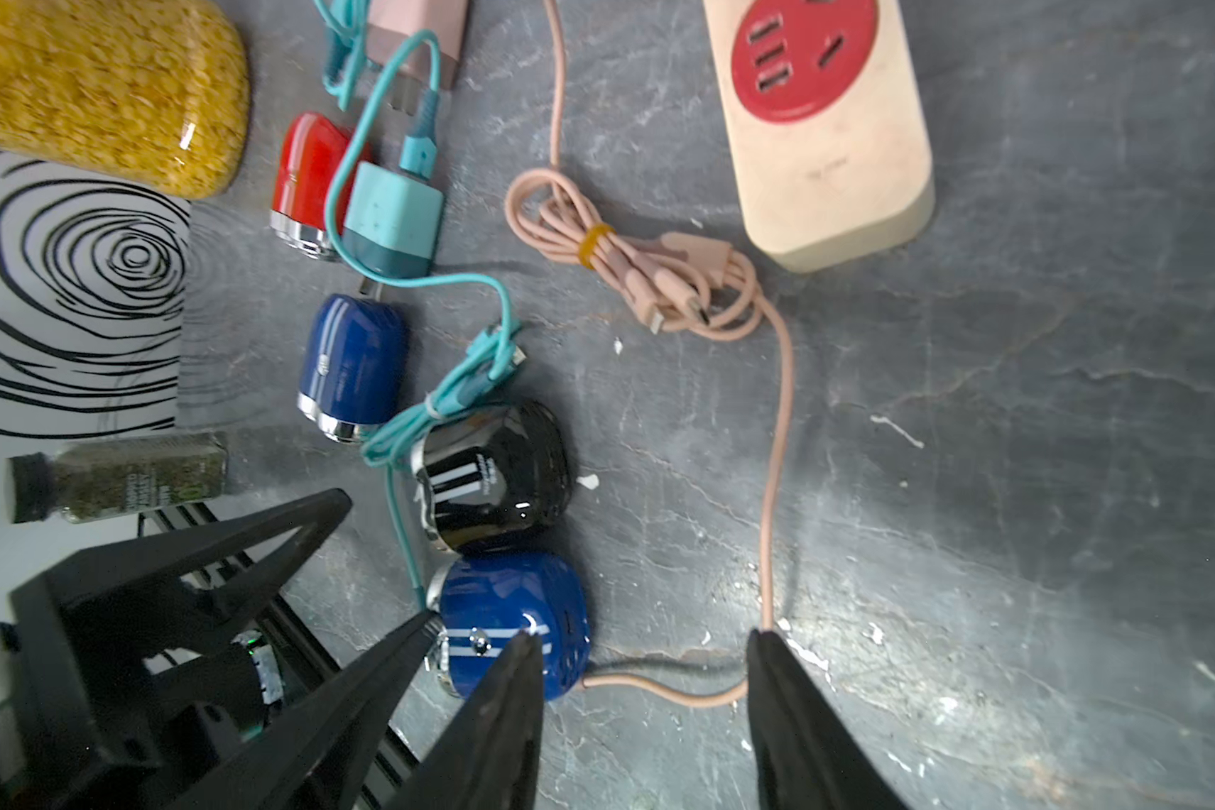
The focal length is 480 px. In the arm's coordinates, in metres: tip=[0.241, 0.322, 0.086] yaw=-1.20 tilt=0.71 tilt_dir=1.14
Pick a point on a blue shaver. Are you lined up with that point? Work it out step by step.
Blue shaver: at (357, 342)
Going straight down, the gripper lands at: (763, 550)
Error right in the picture ≈ -0.198 m
Error up in the picture ≈ 0.072 m
Picture right, in the arm's axes = (cos(yaw), sin(yaw)) = (cos(-1.20), sin(-1.20)) = (0.362, -0.932)
Picture up, in the arm's axes = (-sin(yaw), cos(yaw)) = (0.932, 0.362)
Move = error right × picture right + error up × picture up = -0.198 × (0.362, -0.932) + 0.072 × (0.932, 0.362) = (-0.005, 0.211) m
Target = tip + move = (0.241, 0.322) + (-0.005, 0.211) = (0.236, 0.533) m
Distance to move = √((-0.005)² + 0.211²) = 0.211 m
Lined up (within 0.02 m)? 0.211 ≥ 0.02, so no
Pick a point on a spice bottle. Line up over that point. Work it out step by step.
Spice bottle: at (126, 475)
Going straight down, the gripper lands at: (763, 550)
Error right in the picture ≈ -0.443 m
Error up in the picture ≈ -0.009 m (as if seen from straight overhead; perspective puts the point's pixel above the landing spot)
Picture right, in the arm's axes = (cos(yaw), sin(yaw)) = (cos(-1.20), sin(-1.20)) = (0.362, -0.932)
Picture up, in the arm's axes = (-sin(yaw), cos(yaw)) = (0.932, 0.362)
Move = error right × picture right + error up × picture up = -0.443 × (0.362, -0.932) + (-0.009) × (0.932, 0.362) = (-0.169, 0.410) m
Target = tip + move = (0.241, 0.322) + (-0.169, 0.410) = (0.072, 0.732) m
Distance to move = √((-0.169)² + 0.410²) = 0.443 m
Already lined up (within 0.02 m)? 0.443 ≥ 0.02, so no
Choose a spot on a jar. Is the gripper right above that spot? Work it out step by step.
Jar: at (111, 58)
Going straight down, the gripper lands at: (763, 550)
Error right in the picture ≈ -0.380 m
Error up in the picture ≈ 0.238 m
Picture right, in the arm's axes = (cos(yaw), sin(yaw)) = (cos(-1.20), sin(-1.20)) = (0.362, -0.932)
Picture up, in the arm's axes = (-sin(yaw), cos(yaw)) = (0.932, 0.362)
Move = error right × picture right + error up × picture up = -0.380 × (0.362, -0.932) + 0.238 × (0.932, 0.362) = (0.084, 0.440) m
Target = tip + move = (0.241, 0.322) + (0.084, 0.440) = (0.325, 0.762) m
Distance to move = √(0.084² + 0.440²) = 0.448 m
Lined up (within 0.02 m)? 0.448 ≥ 0.02, so no
